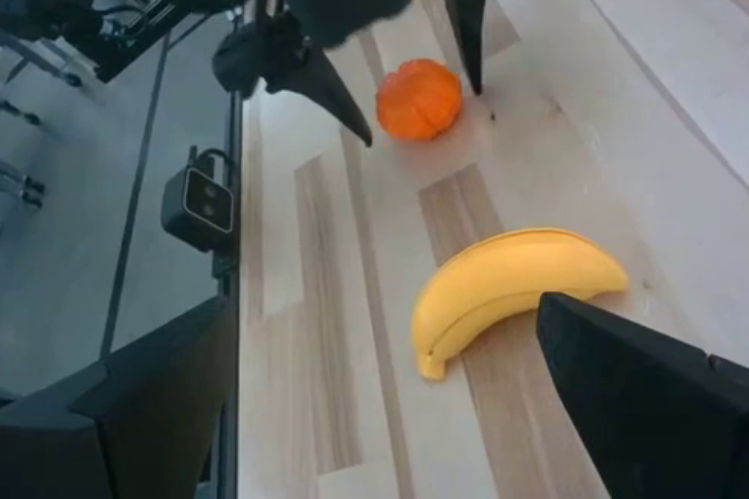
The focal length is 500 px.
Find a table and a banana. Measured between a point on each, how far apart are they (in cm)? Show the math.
Table: pixel (705, 131), depth ≈ 21.6 cm
Banana: pixel (508, 293), depth ≈ 20.8 cm
Difference across the image ≈ 11.4 cm
Depth difference = 21.6 - 20.8 = 0.8 cm
Total distance = √(difference across the image² + depth difference²) = √(11.4² + 0.8²) = 11.4 cm
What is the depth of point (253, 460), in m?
0.271
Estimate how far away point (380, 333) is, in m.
0.264
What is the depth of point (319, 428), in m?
0.258
